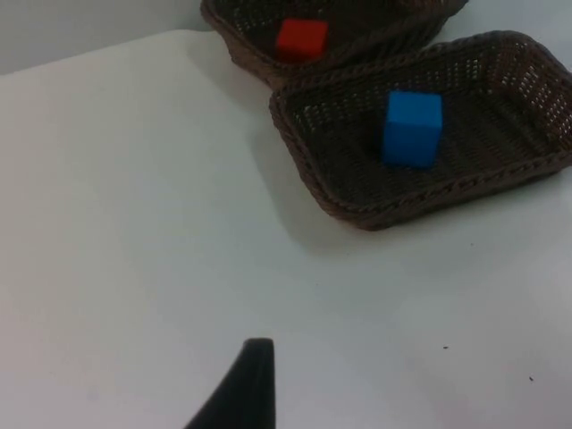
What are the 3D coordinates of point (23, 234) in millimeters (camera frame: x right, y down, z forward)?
(-250, 9, 520)

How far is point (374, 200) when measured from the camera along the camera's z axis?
510 mm

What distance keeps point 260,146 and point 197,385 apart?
0.271 m

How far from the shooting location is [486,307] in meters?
0.453

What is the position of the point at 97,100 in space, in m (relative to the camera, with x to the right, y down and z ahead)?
(-0.225, -0.146, 0.649)

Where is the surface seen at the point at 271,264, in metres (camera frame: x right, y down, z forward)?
(-0.016, 0.035, 0.488)

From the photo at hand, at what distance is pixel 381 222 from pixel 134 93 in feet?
1.196

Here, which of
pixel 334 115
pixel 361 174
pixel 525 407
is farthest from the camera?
pixel 334 115

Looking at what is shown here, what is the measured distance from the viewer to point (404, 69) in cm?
57.1

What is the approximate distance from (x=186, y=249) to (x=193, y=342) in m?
0.096

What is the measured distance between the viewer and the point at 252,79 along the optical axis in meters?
0.666

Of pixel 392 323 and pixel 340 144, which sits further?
pixel 340 144

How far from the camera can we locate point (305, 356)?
0.430 m

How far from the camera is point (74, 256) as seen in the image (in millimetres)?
501

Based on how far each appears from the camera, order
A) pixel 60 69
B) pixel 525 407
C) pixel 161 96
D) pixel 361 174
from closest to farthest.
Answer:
pixel 525 407 → pixel 361 174 → pixel 161 96 → pixel 60 69

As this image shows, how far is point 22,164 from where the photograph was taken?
58.3 centimetres

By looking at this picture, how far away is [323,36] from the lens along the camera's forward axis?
0.597 m

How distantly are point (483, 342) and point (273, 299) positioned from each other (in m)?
0.171

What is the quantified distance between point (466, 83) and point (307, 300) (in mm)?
315

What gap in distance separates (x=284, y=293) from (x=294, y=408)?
0.328 feet

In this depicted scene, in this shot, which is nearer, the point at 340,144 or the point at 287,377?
the point at 287,377

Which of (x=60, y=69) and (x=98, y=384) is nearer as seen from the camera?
(x=98, y=384)

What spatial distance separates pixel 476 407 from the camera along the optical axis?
1.311 feet
